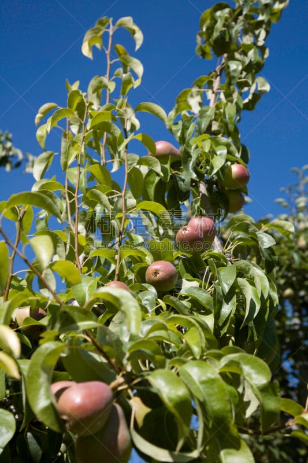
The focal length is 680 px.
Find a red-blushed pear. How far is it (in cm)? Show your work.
Pixel: (85, 407)
Opposite edges: (65, 425), (108, 386)
Span in the image = √((108 - 65)² + (425 - 386)²) = 58 px
Actual span ≈ 6.7 cm
Distance = focal length × actual span / span in the image = 680 × 6.7 / 58 = 78.6 cm
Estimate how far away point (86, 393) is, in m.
0.776
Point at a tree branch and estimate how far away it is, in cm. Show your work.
Pixel: (202, 184)
Opposite edges: (214, 249), (223, 58)
Span in the image = √((223 - 214)² + (249 - 58)²) = 191 px
Actual span ≈ 39.0 cm
Distance = focal length × actual span / span in the image = 680 × 39.0 / 191 = 138.8 cm
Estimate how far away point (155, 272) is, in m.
1.132
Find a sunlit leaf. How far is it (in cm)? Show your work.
Pixel: (43, 249)
Opposite edges: (40, 235), (45, 268)
Span in the image = √((45 - 40)² + (268 - 235)²) = 33 px
Actual span ≈ 4.0 cm
Distance = focal length × actual span / span in the image = 680 × 4.0 / 33 = 82.4 cm
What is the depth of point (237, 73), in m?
1.557
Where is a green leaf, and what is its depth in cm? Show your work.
Pixel: (43, 384)
Opposite edges: (44, 344), (46, 425)
Span in the image = √((46 - 44)² + (425 - 344)²) = 81 px
Actual span ≈ 9.2 cm
Distance = focal length × actual span / span in the image = 680 × 9.2 / 81 = 77.2 cm
